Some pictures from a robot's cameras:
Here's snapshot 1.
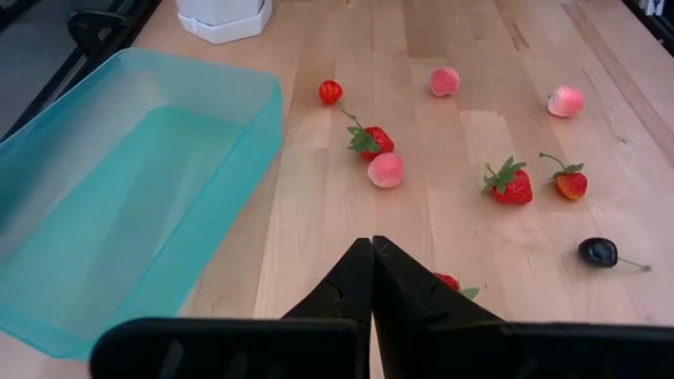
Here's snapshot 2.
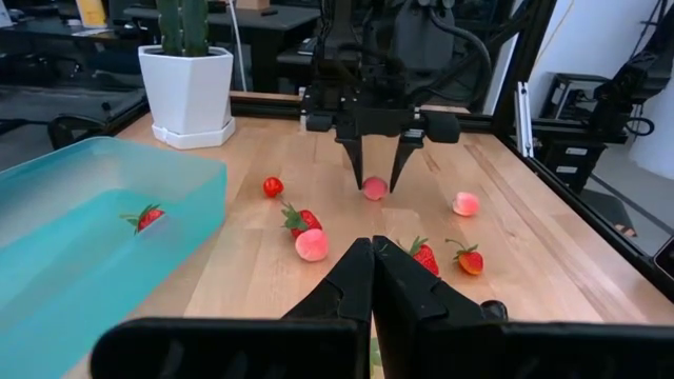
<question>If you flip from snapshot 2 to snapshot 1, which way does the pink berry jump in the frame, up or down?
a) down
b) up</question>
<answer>b</answer>
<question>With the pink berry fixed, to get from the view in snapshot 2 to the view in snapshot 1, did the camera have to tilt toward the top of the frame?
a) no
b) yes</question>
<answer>a</answer>
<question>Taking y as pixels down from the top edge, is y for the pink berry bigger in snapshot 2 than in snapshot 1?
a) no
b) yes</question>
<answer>b</answer>
